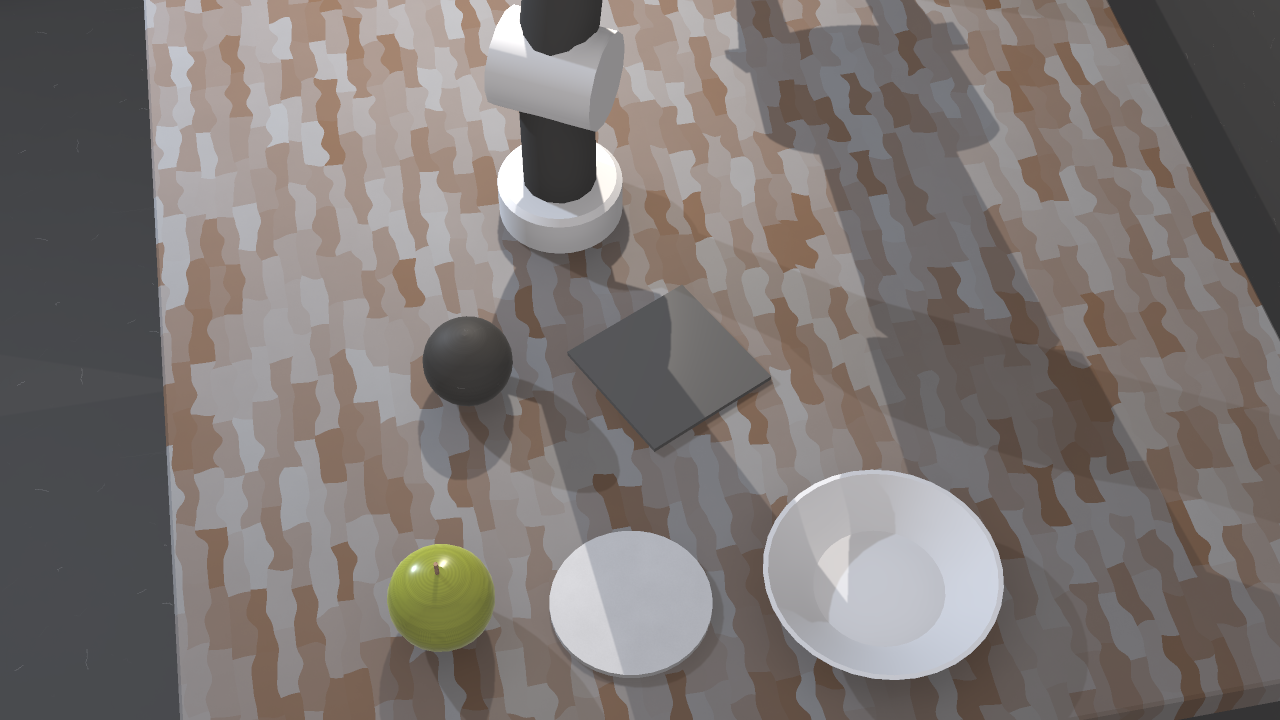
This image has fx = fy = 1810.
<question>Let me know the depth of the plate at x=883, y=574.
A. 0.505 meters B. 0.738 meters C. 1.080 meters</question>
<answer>C. 1.080 meters</answer>
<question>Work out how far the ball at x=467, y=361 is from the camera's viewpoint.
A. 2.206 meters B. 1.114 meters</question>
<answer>B. 1.114 meters</answer>
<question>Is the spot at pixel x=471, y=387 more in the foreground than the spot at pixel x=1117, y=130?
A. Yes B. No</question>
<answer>A. Yes</answer>
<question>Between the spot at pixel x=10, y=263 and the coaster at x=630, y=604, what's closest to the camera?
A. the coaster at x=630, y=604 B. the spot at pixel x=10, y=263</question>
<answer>A. the coaster at x=630, y=604</answer>
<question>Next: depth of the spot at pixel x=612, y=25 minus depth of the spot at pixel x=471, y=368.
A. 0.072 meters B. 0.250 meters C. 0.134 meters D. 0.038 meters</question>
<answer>B. 0.250 meters</answer>
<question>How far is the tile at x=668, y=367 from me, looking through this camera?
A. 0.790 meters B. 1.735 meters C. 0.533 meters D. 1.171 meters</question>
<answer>D. 1.171 meters</answer>
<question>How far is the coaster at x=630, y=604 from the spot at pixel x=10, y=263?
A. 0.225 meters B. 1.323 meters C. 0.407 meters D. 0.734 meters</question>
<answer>B. 1.323 meters</answer>
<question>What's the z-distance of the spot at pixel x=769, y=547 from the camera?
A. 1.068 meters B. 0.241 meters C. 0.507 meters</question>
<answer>A. 1.068 meters</answer>
